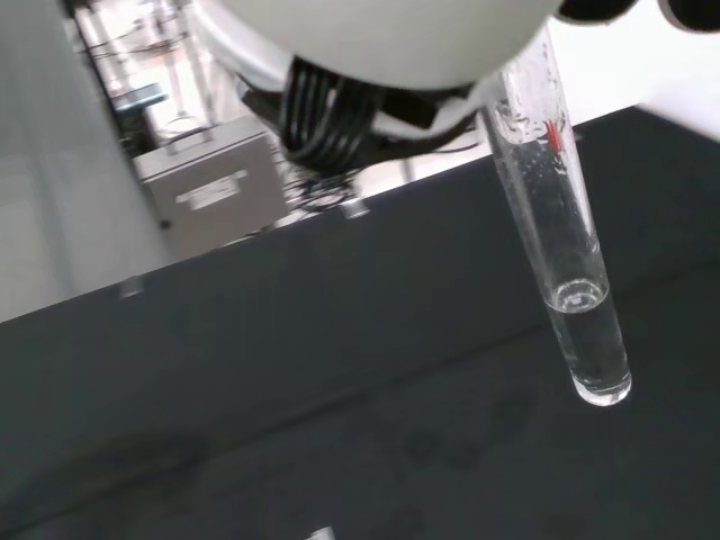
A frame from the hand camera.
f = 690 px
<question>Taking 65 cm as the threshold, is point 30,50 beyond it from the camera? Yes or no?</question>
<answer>yes</answer>
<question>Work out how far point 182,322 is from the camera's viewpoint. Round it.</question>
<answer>around 71 cm</answer>
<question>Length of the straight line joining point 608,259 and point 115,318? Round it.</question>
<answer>around 51 cm</answer>
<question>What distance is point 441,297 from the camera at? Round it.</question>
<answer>around 66 cm</answer>
